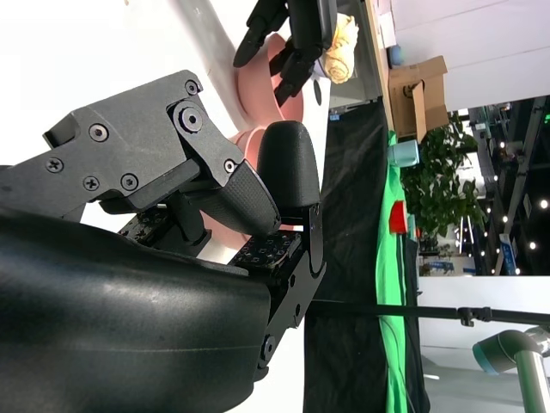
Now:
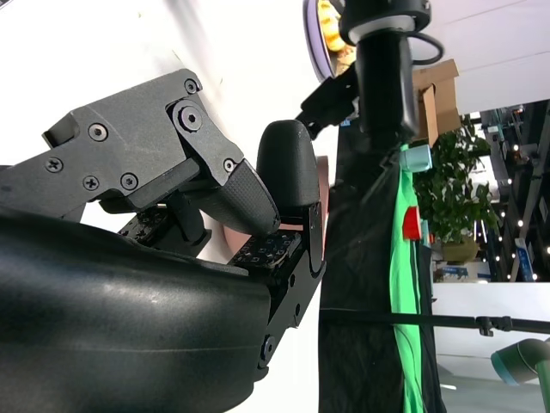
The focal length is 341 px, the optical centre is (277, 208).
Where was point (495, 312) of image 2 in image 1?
[477, 304]
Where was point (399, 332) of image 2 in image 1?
[384, 323]
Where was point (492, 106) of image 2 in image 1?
[481, 103]
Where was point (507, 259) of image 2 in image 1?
[492, 254]
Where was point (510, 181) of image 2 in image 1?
[496, 177]
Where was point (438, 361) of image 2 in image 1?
[422, 352]
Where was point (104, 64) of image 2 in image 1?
[93, 52]
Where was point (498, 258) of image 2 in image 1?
[483, 253]
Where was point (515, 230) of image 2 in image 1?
[499, 225]
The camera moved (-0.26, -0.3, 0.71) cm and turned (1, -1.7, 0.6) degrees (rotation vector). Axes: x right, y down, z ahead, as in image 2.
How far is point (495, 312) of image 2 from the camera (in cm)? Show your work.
In image 1: (477, 304)
Lens distortion: small
With the camera's turn undone = (477, 304) rotated by (-1, 1.7, -0.6) degrees = (493, 310)
Parallax in x = 493 - 495 = -2 px, too small to triangulate
Depth ~ 154.8 cm
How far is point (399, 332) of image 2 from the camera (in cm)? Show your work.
In image 1: (384, 323)
Lens distortion: small
With the camera's turn undone = (384, 323) rotated by (-1, 1.7, -0.6) degrees = (397, 330)
Parallax in x = 397 - 399 = -2 px, too small to triangulate
Depth ~ 80.8 cm
